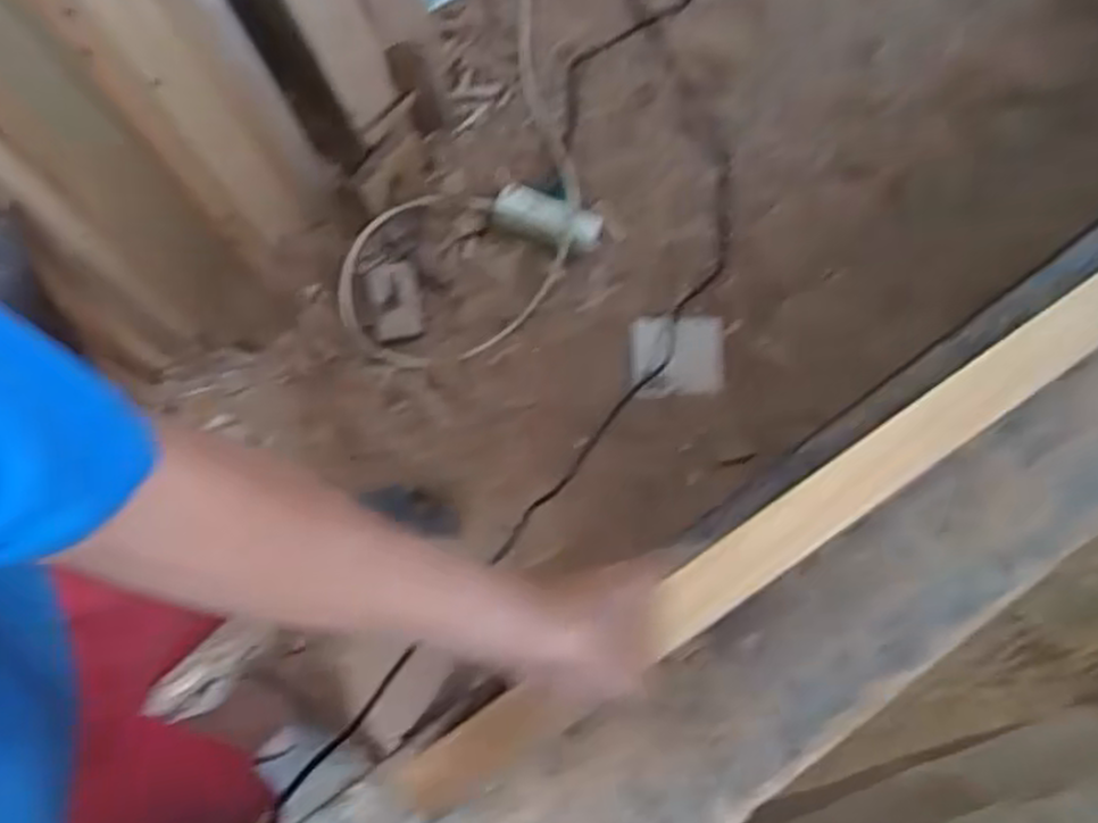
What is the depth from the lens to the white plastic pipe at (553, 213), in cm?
139.4
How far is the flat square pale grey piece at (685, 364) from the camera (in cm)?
134.6
